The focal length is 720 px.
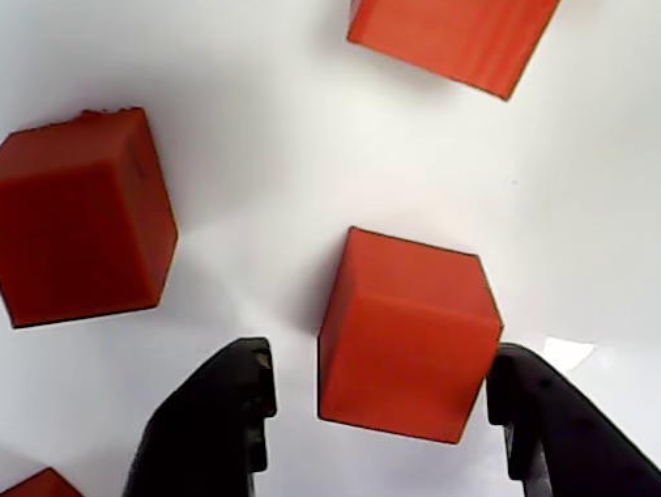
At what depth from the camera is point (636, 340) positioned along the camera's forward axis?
0.390 ft

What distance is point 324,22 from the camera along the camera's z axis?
0.098 metres

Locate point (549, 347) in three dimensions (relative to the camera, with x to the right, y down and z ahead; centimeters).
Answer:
(3.8, 1.8, 12.1)

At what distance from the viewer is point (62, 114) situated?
4.08 inches

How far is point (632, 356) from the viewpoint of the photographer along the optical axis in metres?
0.120

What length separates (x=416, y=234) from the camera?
0.370 ft

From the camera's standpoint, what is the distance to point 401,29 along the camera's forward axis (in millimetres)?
76

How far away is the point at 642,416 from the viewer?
128 mm

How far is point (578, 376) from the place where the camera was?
12.3 cm

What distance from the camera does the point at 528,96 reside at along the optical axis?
0.102m
